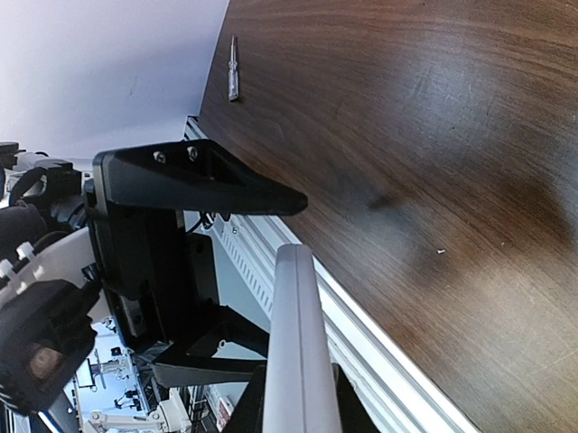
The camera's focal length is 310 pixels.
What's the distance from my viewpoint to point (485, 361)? 0.170 m
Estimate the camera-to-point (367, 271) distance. 0.261 m
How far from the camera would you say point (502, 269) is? 0.166 m
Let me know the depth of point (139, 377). 2.767 m
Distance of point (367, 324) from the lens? 0.261 m
